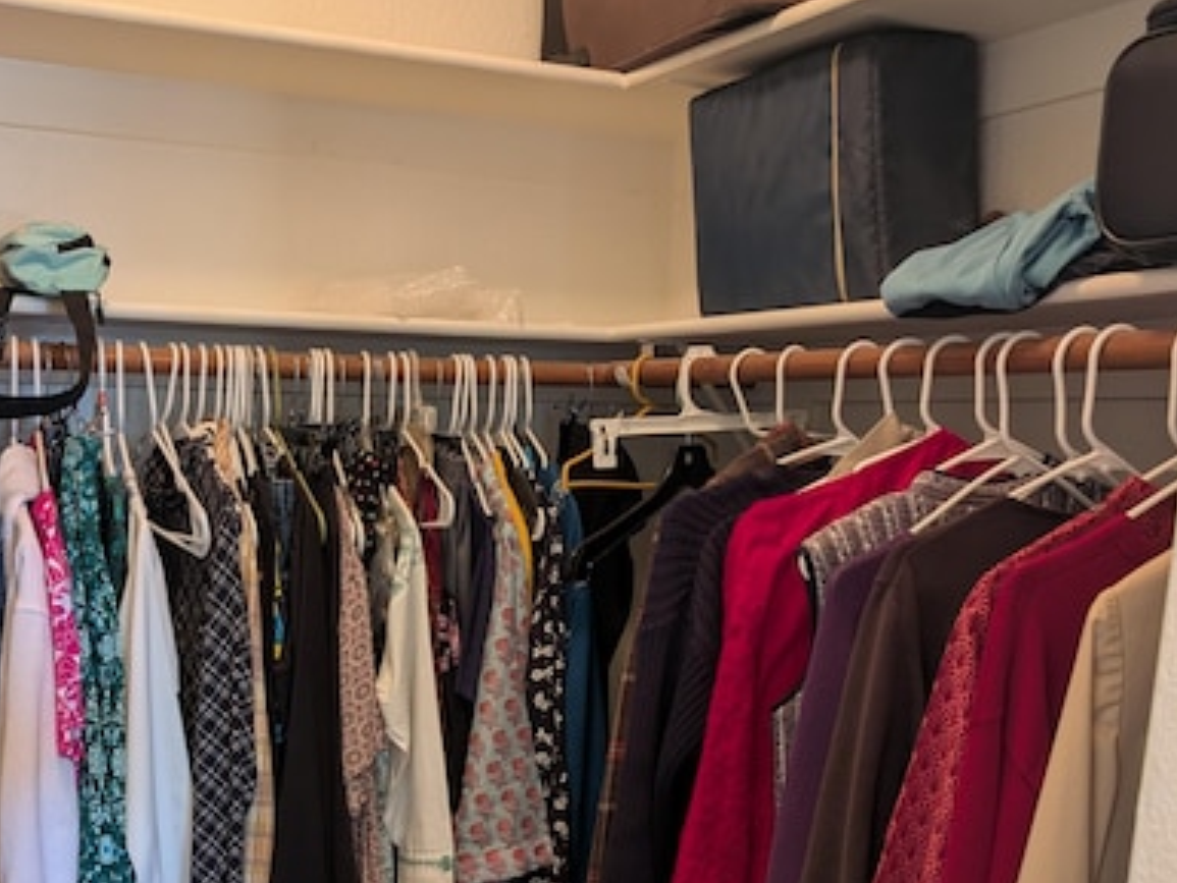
camera to the black bag on shelf near (833, 169) distance pls
Report lengths in m. Leave out the unit.
=> 2.61
Distance of the black bag on shelf near (833, 169) relative to the white plastic hanger near (172, 462), in m? Leave out the unit.
=> 0.91
What's the distance to the white plastic hanger near (172, 462) from the camera position, in m? Leave out the unit.
=> 2.66
Give an estimate of the overall length of the black bag on shelf near (833, 169). Report lengths in m. Leave out the unit.
=> 0.44
